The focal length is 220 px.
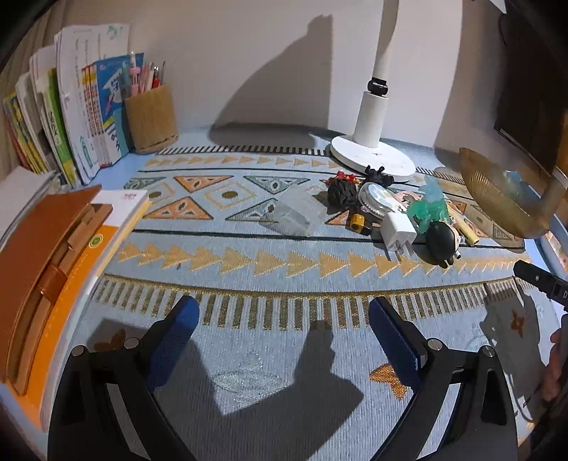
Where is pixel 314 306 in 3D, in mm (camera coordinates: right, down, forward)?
(24, 51, 151)

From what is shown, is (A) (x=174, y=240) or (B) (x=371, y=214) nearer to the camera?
(A) (x=174, y=240)

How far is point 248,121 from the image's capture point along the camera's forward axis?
1.305 ft

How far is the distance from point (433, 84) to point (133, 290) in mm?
599

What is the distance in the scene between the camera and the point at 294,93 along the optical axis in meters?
0.356

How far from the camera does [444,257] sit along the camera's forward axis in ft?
0.569

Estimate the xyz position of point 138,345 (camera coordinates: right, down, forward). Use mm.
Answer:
(-55, 42, 63)

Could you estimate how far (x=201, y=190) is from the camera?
0.247 meters

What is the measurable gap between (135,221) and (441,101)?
0.603 m

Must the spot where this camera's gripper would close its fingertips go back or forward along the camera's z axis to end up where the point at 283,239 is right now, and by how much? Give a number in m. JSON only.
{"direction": "forward", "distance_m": 0.067}

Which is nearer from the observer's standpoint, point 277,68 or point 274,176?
point 274,176

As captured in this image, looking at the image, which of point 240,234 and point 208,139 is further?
point 208,139

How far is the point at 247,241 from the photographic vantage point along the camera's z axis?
0.634 ft

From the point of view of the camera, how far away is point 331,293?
0.160m

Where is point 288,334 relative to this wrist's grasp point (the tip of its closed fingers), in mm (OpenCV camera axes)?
(5, 30, 5)

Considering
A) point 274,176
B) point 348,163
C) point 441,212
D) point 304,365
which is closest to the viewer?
point 304,365

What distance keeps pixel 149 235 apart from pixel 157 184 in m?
0.103

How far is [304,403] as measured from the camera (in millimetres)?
102

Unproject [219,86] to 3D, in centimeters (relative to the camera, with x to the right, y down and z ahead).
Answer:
(-12.0, -29.4, 34.0)

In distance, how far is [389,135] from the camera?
400mm

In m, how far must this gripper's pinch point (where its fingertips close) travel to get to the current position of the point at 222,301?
0.048

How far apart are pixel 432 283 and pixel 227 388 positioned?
0.192 m

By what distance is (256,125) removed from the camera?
40.0cm

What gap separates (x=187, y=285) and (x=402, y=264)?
19.0cm

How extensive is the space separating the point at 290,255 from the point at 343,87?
1.184 ft

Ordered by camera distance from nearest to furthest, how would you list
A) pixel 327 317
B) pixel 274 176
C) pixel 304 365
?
pixel 304 365
pixel 327 317
pixel 274 176

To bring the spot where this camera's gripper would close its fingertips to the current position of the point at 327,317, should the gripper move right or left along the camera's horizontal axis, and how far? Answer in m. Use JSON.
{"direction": "right", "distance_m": 0.033}
